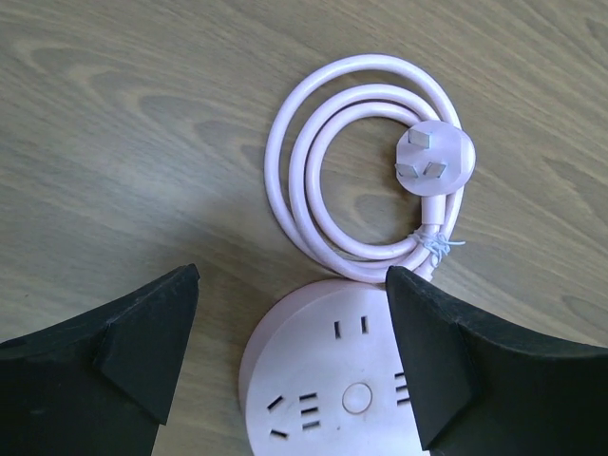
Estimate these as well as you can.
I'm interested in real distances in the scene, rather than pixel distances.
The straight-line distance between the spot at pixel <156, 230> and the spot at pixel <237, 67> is 0.086 meters.
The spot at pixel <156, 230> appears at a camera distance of 0.169 meters.
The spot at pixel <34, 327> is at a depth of 0.157 meters.
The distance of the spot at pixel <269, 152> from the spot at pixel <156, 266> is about 0.074 meters.
